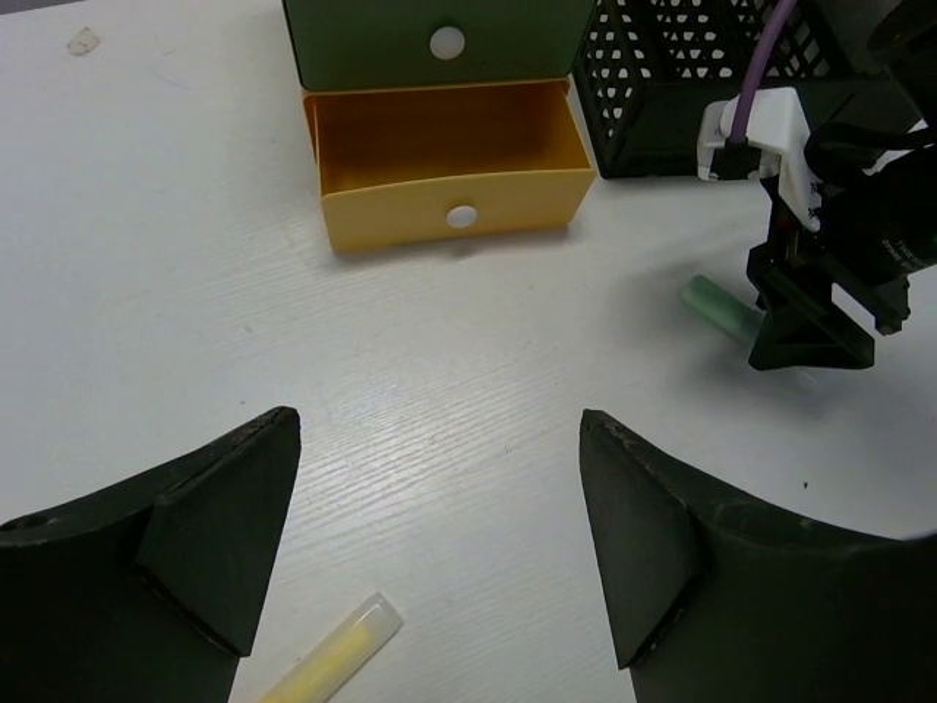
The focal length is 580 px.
1. What direction, left or right, puts the gripper in line with the yellow drawer at column 479, row 160? Use a full sentence.
With the gripper as reference, the yellow drawer at column 479, row 160 sits to the right.
2. How far does the hand have to reach forward to get level with the yellow drawer at column 479, row 160? Use a full sentence.
The forward distance from the fingertips along the gripper's pointing direction to the yellow drawer at column 479, row 160 is 32.9 centimetres.
3. Give the along-axis distance from the fingertip plane to the purple tube at column 743, row 106. Use a full sentence.
Looking down the gripper's axis, the fingertips are behind the purple tube at column 743, row 106 by 19.9 centimetres.
4. Under 10 centimetres from my fingertips to the yellow marker at column 366, row 630?
no
5. Does the end effector need a leftward or rightward shift to align with the purple tube at column 743, row 106? Use a full sentence.
With respect to the fingers, the purple tube at column 743, row 106 is located on the right.
